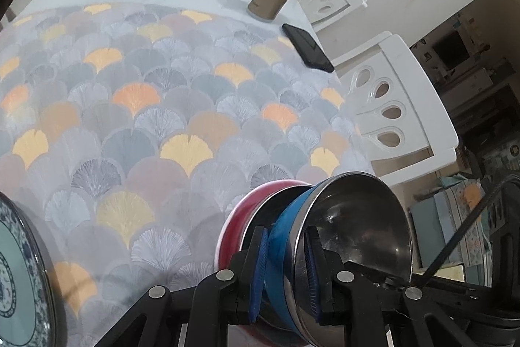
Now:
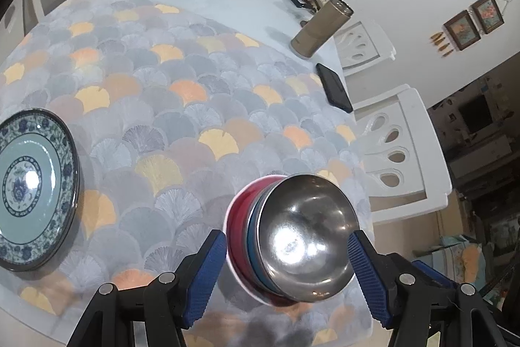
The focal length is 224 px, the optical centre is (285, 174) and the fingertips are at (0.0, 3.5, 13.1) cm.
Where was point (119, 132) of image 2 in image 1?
[67, 180]
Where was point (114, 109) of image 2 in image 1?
[56, 151]
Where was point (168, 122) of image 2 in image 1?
[119, 146]
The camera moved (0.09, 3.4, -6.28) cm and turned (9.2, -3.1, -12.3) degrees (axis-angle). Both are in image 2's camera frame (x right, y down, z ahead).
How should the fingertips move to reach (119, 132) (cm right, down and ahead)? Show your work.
In image 1: (67, 180)
Lens distortion: too large to triangulate
Depth: about 20.9 cm
Right of the camera: about -19.5 cm
Down from the camera: about -5.0 cm
Offset = (right, down, depth) - fingertips = (-19.5, -5.0, 20.9) - (0.0, 3.5, 13.1) = (-19.5, -8.5, 7.8) cm
Would the fingertips close on that exact spot? no
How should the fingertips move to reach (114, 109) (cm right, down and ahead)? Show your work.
In image 1: (56, 151)
Lens distortion: too large to triangulate
Depth: about 21.2 cm
Right of the camera: about -21.3 cm
Down from the camera: about -8.2 cm
Offset = (right, down, depth) - fingertips = (-21.3, -8.2, 21.2) - (0.0, 3.5, 13.1) = (-21.3, -11.7, 8.1) cm
Would the fingertips close on that exact spot? no
